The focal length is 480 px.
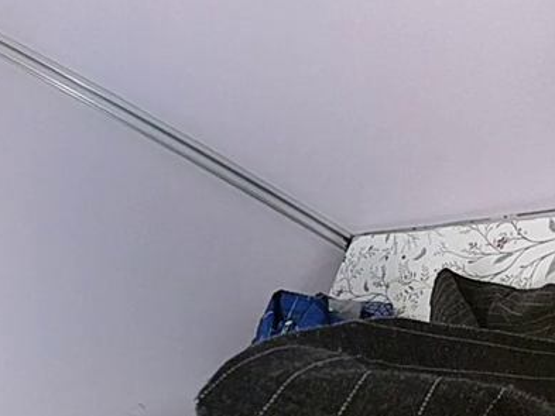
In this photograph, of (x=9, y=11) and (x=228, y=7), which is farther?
(x=9, y=11)

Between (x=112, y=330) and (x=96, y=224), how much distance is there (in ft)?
0.59

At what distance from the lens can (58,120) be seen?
2.457 feet

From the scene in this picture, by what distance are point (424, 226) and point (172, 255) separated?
1.368 ft

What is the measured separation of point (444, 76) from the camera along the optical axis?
0.40 m

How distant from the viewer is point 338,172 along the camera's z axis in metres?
0.69

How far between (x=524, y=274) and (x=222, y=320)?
52.5cm

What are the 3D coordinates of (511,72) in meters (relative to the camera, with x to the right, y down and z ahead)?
(0.193, -0.110, 0.353)

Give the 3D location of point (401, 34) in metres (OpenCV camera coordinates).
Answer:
(0.106, -0.144, 0.378)

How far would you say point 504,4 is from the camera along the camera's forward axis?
296 millimetres

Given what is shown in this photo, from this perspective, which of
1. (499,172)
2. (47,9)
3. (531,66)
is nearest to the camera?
(531,66)

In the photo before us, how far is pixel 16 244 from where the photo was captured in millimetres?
698

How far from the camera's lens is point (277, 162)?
754mm

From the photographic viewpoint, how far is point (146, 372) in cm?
76.2

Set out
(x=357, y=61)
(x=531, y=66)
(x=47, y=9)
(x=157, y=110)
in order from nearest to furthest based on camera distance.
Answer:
(x=531, y=66), (x=357, y=61), (x=47, y=9), (x=157, y=110)

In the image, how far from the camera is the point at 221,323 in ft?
2.72

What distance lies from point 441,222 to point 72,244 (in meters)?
0.58

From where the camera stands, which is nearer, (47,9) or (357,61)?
(357,61)

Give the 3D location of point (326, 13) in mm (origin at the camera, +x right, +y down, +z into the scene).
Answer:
(46, -169, 396)

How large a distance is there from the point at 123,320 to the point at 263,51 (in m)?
0.51

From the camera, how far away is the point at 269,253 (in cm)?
88.3

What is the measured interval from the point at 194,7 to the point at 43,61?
0.41 meters

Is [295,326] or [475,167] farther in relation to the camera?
[295,326]
